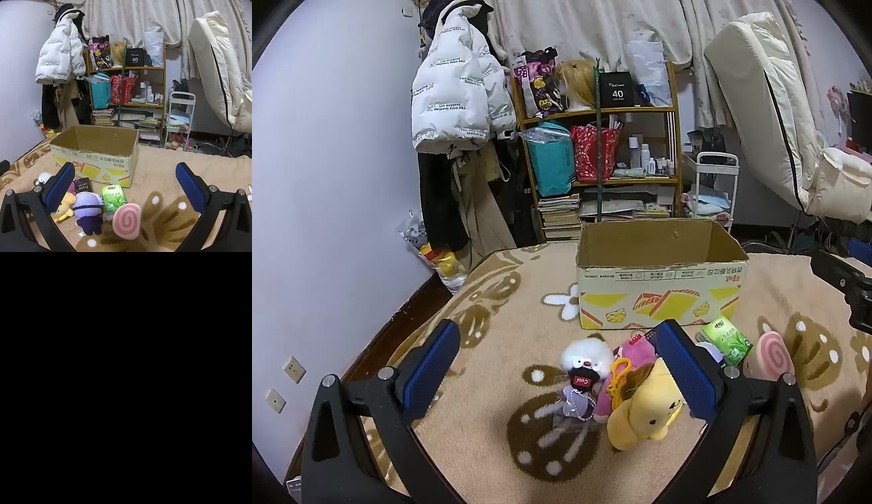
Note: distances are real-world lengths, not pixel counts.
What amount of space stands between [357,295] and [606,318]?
1055mm

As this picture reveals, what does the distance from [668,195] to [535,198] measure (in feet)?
2.081

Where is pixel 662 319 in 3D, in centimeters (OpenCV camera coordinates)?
(14.7, 9.5, 30.9)

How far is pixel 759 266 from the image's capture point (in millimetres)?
390

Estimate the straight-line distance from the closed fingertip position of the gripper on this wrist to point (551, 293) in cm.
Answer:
30.2

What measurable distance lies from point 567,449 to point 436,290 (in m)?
1.238

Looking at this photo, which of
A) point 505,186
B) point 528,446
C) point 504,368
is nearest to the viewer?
point 528,446

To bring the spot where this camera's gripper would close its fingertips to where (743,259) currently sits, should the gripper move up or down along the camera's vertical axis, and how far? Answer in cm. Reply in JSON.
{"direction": "up", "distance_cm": 2.6}

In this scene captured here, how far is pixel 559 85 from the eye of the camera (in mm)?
899

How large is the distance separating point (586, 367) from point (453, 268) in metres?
1.008

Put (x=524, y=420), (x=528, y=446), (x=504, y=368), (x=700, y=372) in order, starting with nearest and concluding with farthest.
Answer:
(x=700, y=372) → (x=528, y=446) → (x=524, y=420) → (x=504, y=368)

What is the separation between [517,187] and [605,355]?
1058mm

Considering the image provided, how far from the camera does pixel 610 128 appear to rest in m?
0.893

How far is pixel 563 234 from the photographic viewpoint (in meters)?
1.175

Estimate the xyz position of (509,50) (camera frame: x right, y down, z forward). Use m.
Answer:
(-0.256, -1.041, 0.881)

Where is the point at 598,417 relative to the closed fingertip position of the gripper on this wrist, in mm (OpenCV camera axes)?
(43, 142, 82)

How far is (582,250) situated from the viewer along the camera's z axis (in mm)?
349

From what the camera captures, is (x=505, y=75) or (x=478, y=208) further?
(x=478, y=208)

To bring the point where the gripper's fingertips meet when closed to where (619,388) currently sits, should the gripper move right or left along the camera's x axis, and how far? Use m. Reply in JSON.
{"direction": "right", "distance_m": 0.060}

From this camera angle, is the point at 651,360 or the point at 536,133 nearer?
the point at 651,360

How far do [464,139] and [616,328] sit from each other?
2.382 ft

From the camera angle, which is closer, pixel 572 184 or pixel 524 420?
pixel 524 420

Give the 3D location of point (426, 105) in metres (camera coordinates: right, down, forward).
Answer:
(-0.435, -0.483, 0.588)

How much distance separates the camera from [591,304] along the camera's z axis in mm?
313

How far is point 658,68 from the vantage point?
71.3 cm

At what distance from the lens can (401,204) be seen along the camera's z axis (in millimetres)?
967

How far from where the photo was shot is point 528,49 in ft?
2.898
